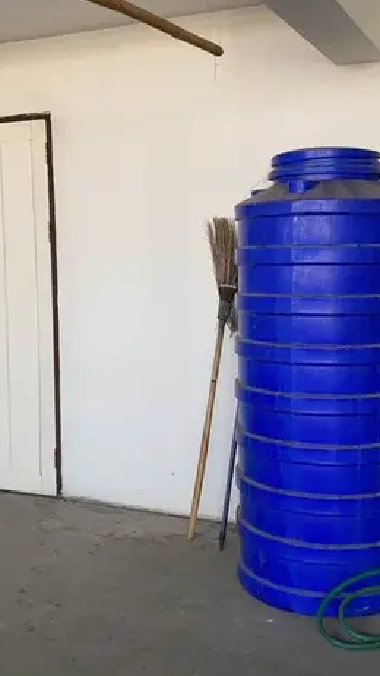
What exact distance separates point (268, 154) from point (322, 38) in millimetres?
711

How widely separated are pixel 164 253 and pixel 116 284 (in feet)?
1.06

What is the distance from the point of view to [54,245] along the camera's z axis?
4117mm

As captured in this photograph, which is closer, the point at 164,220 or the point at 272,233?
the point at 272,233

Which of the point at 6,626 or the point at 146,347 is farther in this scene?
the point at 146,347

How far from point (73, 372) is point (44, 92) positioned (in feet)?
4.87

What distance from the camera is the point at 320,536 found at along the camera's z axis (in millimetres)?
2833

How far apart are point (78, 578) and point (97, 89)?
235 cm

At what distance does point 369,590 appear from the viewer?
9.18ft

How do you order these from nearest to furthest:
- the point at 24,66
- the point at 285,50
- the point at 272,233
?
the point at 272,233 < the point at 285,50 < the point at 24,66

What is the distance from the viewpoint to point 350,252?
8.88 ft

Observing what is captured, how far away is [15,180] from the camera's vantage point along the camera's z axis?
4.15m

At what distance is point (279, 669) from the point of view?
2.54m

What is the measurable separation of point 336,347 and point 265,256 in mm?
422

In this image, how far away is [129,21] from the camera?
376 centimetres

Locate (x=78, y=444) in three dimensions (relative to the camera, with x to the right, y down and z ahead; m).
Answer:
(-0.60, 0.57, 4.16)

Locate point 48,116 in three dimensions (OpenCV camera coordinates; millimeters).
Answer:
(-741, -1164, 4041)

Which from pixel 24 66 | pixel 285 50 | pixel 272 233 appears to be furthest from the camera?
pixel 24 66

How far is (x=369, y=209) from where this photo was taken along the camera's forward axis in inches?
106

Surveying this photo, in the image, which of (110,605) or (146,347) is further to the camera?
(146,347)

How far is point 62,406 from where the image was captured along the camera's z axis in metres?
4.19

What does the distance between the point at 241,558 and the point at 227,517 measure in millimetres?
490

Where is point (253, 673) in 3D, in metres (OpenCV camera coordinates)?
(0.21, 1.08, 2.52)
